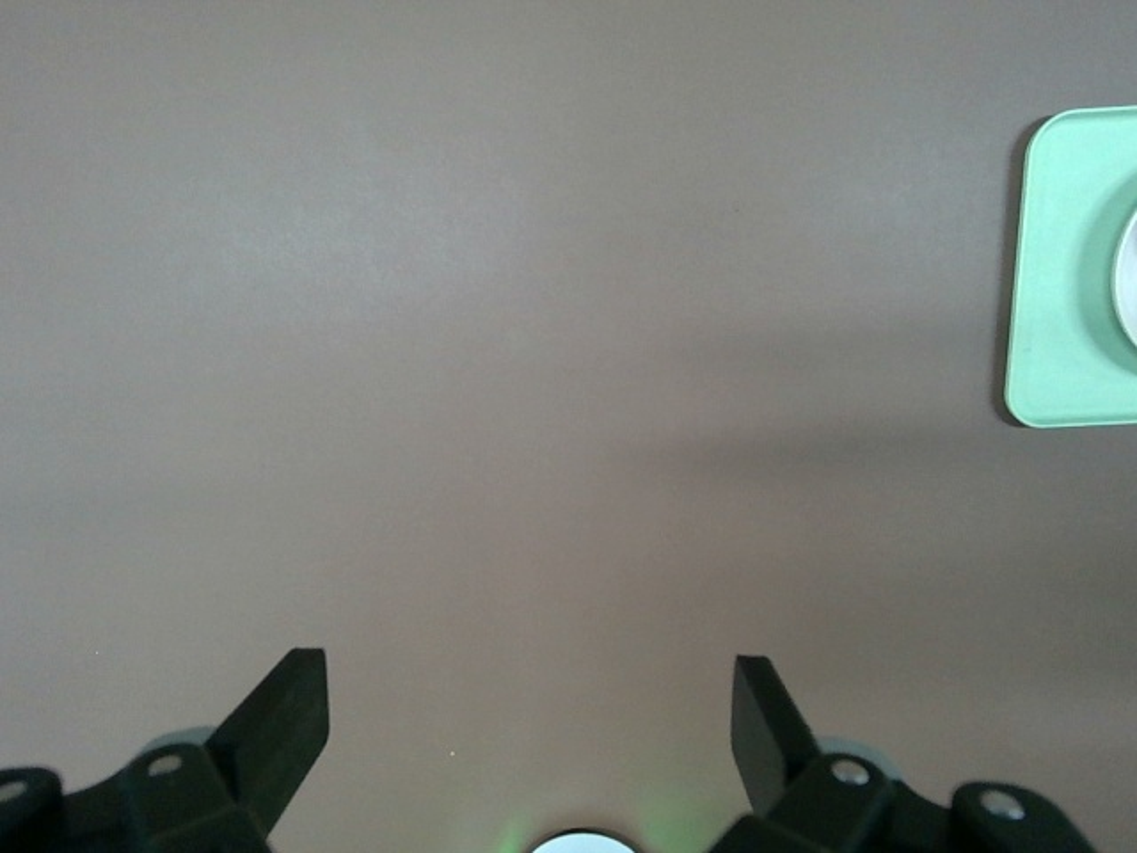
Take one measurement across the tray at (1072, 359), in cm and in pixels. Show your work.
Actual span ≈ 26.6 cm
Opposite edges: (1071, 112), (1071, 425)
Apparent span = 425 − 112 = 313 px
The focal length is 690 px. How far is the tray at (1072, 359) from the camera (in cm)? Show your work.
Distance from the camera = focal length × actual span ÷ apparent span = 690 × 26.6 ÷ 313 = 58.6 cm
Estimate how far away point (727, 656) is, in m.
0.679
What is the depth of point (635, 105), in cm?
57.1
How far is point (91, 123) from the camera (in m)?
0.579
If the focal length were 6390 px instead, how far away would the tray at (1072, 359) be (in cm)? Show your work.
Distance from the camera = focal length × actual span ÷ apparent span = 6390 × 26.6 ÷ 313 = 543.0 cm
